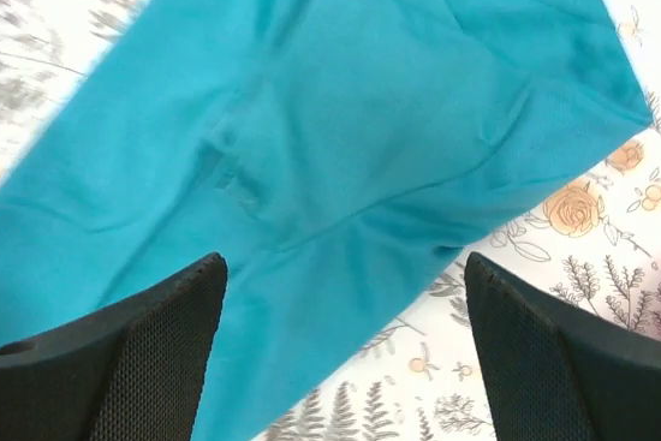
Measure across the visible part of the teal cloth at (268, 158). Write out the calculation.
True size ≈ 24.0 cm
Edge pixels: (148, 7), (394, 317)
Size in pixels = √((394 − 148)² + (317 − 7)²) = 396 px
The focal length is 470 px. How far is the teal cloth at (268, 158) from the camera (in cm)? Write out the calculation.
Distance = focal length × true size ÷ size in pixels = 470 × 24.0 ÷ 396 = 28.5 cm
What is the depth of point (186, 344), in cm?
11.4
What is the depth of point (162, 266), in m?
0.296
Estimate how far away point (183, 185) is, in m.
0.290
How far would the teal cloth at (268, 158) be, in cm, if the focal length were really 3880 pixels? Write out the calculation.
Distance = focal length × true size ÷ size in pixels = 3880 × 24.0 ÷ 396 = 235.2 cm
